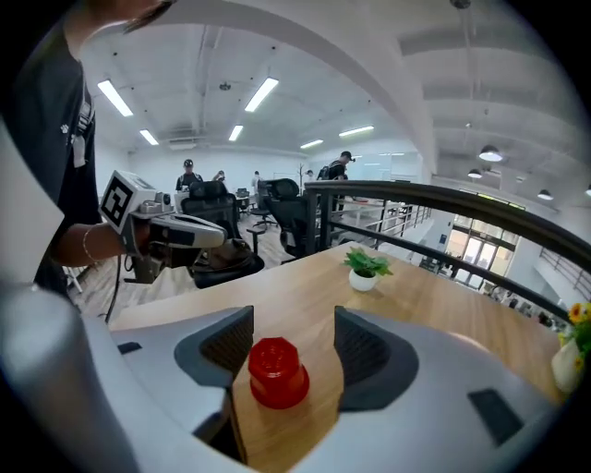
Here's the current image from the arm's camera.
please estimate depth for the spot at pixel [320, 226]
about 0.9 meters
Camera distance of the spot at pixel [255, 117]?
about 3.6 meters
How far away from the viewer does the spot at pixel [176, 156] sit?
about 3.6 meters
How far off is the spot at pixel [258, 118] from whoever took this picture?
about 3.6 meters
